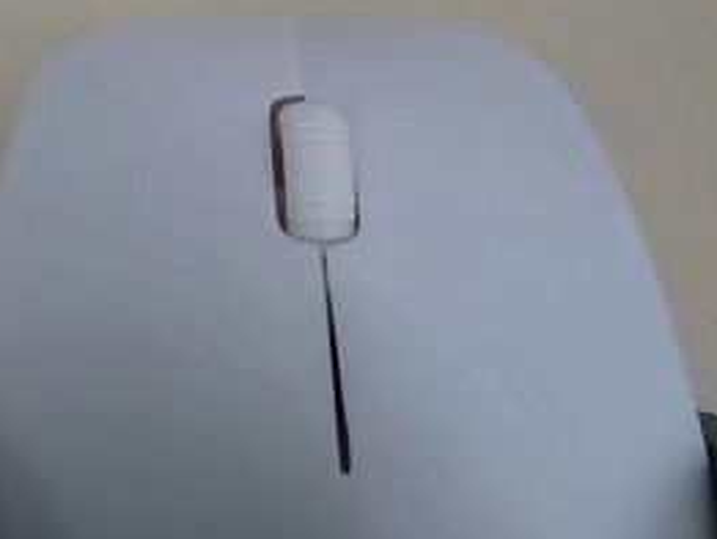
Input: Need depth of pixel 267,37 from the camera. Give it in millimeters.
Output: 105 mm
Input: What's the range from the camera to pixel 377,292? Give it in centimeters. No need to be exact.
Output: 9 cm
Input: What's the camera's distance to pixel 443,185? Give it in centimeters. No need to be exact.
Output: 10 cm
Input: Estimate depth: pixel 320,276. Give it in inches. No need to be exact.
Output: 3 in
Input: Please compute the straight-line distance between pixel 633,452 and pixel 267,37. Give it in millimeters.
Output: 51 mm
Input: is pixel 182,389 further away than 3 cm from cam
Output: yes
